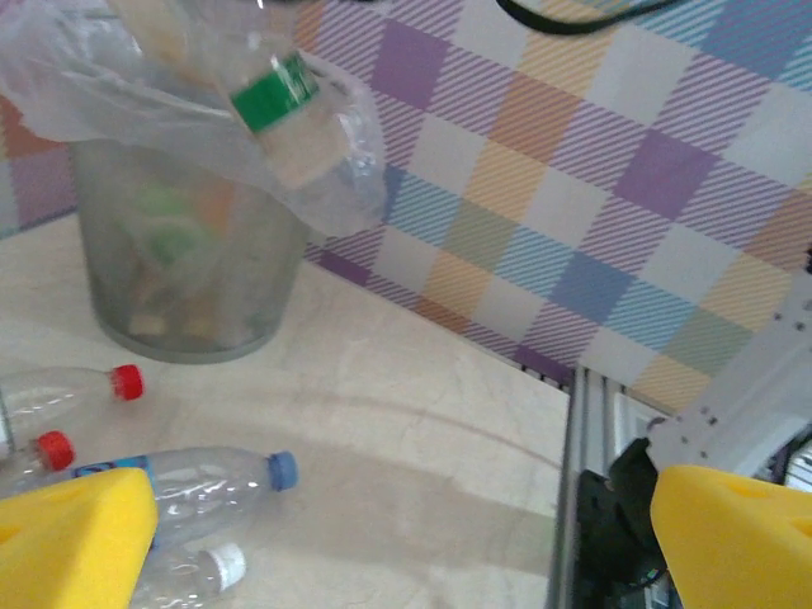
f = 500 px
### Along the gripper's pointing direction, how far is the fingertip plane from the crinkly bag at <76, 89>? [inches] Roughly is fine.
12 inches

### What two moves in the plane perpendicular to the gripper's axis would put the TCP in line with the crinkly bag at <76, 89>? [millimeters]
Left by 218 millimeters and up by 58 millimeters

